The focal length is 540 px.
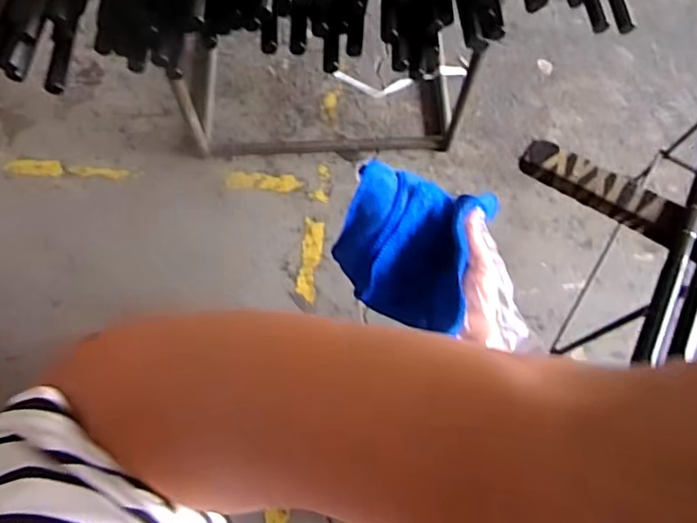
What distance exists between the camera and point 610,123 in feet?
3.775

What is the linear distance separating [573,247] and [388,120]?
1.515ft

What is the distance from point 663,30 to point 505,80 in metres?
0.383

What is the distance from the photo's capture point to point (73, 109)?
3.884ft

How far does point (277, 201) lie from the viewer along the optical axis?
44.03 inches

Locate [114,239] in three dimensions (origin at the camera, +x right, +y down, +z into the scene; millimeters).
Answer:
(-471, -44, 1096)

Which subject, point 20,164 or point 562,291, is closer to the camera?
point 562,291

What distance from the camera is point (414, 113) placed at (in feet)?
3.887

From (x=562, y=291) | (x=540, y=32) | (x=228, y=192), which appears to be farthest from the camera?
(x=540, y=32)

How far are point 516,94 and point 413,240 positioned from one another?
85.1 centimetres

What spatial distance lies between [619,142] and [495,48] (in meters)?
0.356

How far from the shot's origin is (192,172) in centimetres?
113.2

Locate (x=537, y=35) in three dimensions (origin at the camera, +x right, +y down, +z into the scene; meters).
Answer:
(0.434, -0.517, 1.248)

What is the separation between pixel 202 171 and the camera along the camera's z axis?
3.721 ft

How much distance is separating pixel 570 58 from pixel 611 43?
10.0cm

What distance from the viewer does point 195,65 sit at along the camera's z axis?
1.241 metres

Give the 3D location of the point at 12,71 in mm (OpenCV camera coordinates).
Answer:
(-360, -204, 584)

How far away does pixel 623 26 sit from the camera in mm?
639

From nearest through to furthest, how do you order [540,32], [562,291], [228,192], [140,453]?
1. [140,453]
2. [562,291]
3. [228,192]
4. [540,32]

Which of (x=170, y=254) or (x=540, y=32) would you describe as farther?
(x=540, y=32)

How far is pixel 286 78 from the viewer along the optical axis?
1.230 meters

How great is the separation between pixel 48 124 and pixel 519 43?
1.066 metres

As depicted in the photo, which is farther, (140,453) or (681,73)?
(681,73)
